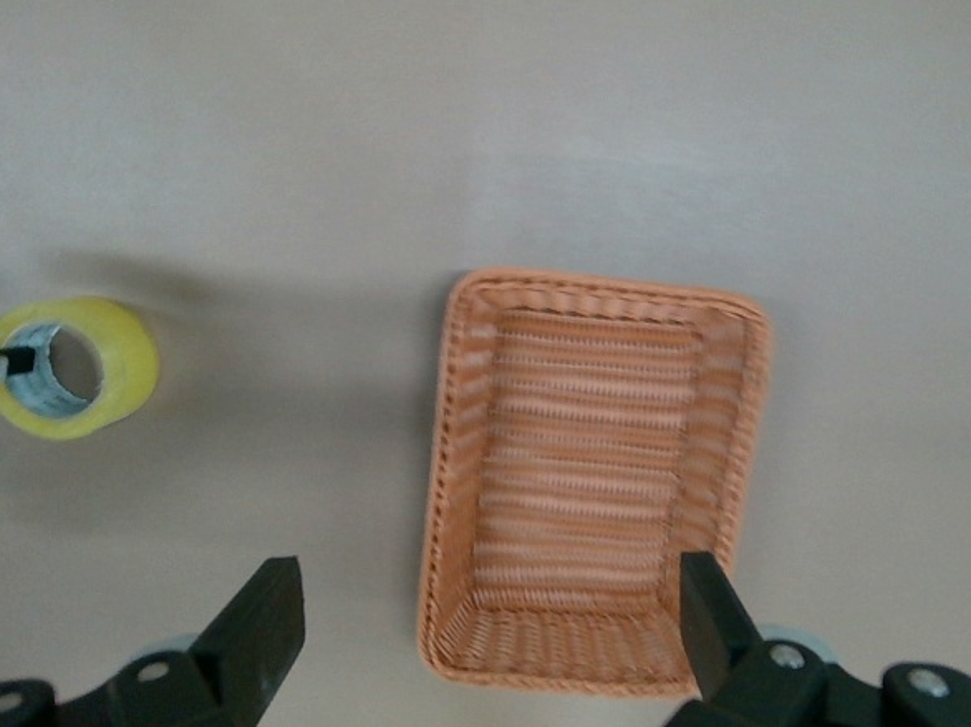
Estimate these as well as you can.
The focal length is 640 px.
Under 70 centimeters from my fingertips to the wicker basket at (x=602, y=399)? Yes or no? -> yes
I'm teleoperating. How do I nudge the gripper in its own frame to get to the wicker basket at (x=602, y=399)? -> right by 7.2 centimeters / down by 4.2 centimeters / forward by 37.8 centimeters
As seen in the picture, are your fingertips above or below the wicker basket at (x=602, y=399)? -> below
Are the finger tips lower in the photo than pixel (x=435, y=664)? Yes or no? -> no
